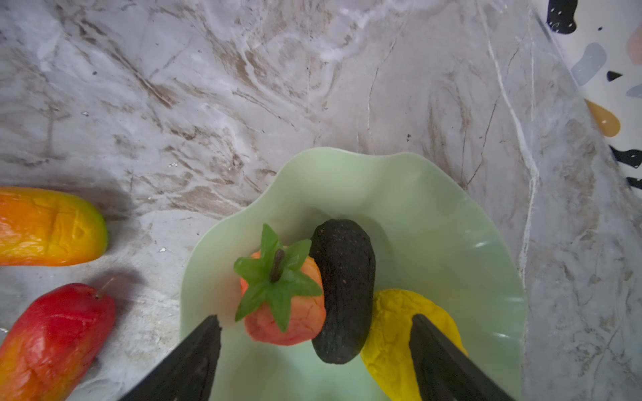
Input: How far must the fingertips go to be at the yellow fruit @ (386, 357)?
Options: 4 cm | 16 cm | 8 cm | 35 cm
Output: 8 cm
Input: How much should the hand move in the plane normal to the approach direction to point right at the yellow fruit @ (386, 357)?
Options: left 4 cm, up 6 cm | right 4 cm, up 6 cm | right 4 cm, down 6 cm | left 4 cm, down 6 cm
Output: right 4 cm, down 6 cm
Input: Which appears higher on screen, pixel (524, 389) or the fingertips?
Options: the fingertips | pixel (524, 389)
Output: the fingertips
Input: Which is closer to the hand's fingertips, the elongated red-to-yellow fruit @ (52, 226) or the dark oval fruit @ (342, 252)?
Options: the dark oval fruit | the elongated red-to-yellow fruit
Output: the dark oval fruit
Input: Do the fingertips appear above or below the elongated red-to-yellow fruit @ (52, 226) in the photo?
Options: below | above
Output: below
